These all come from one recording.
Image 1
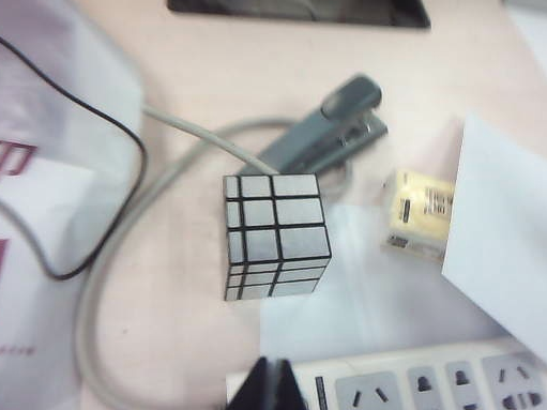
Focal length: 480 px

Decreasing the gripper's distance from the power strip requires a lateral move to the right.
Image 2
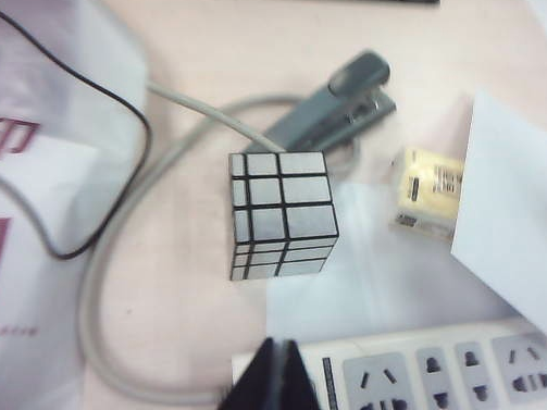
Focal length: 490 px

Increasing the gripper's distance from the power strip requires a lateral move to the left.
